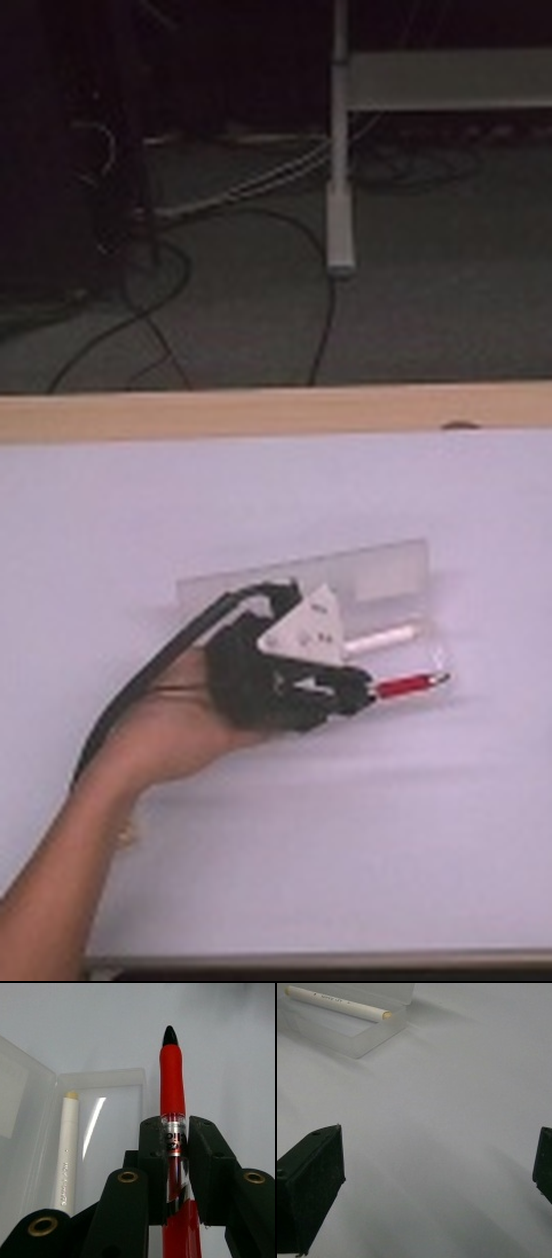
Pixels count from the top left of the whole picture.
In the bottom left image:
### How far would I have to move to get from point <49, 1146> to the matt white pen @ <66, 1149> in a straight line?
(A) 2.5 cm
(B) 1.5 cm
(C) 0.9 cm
A

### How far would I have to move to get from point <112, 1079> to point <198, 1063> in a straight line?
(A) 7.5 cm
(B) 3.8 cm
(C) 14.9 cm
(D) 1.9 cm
A

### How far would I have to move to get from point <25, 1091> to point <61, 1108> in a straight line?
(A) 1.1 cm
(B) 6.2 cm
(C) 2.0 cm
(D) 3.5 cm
D

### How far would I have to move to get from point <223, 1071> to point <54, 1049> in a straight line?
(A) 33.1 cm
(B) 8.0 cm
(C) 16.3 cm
C

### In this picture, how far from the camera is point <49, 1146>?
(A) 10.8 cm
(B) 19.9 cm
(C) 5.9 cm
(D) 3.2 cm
B

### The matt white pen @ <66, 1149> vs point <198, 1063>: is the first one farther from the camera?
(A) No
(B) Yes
A

